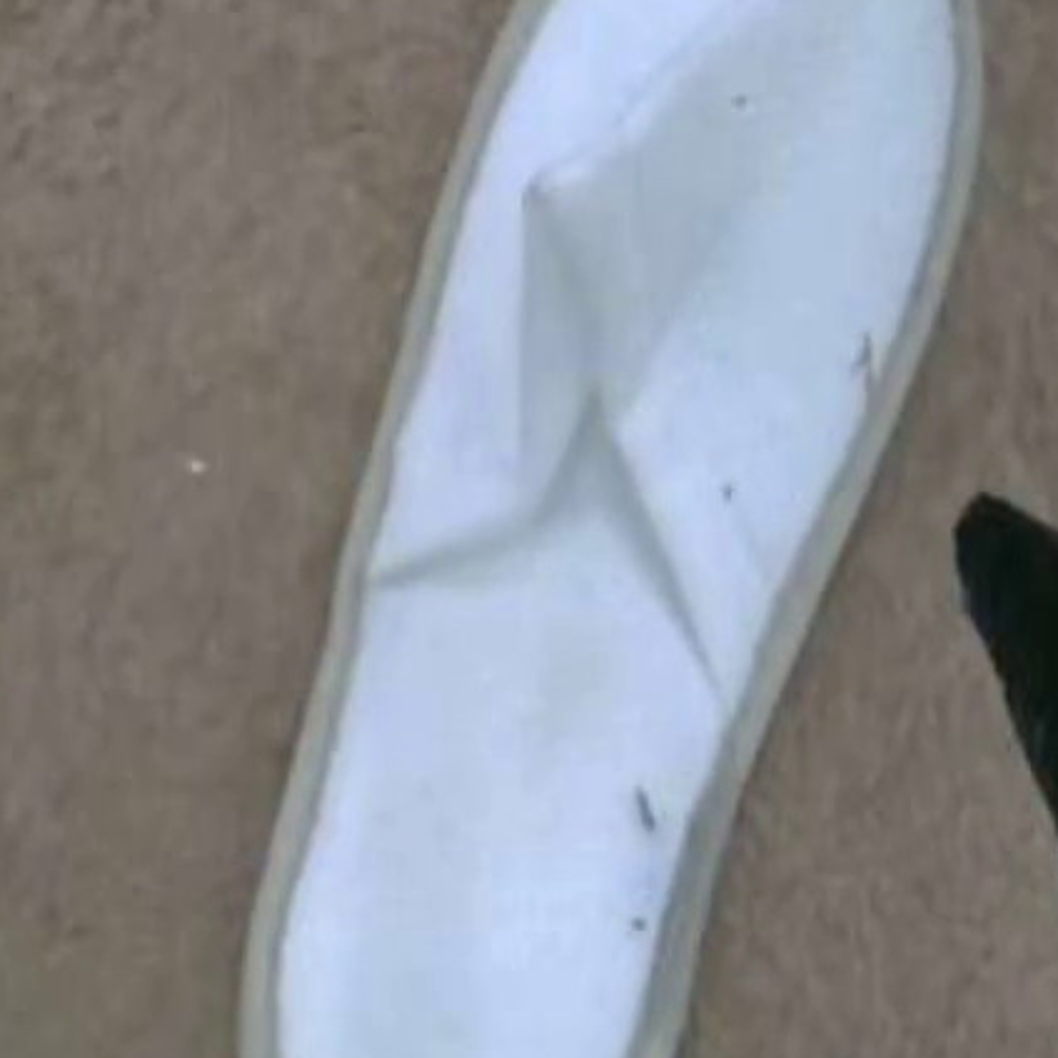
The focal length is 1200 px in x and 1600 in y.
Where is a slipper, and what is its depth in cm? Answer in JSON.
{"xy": [622, 580], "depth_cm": 24.1}
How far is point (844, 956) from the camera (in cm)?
24.1
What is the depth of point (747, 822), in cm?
24.9
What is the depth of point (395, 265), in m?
0.285
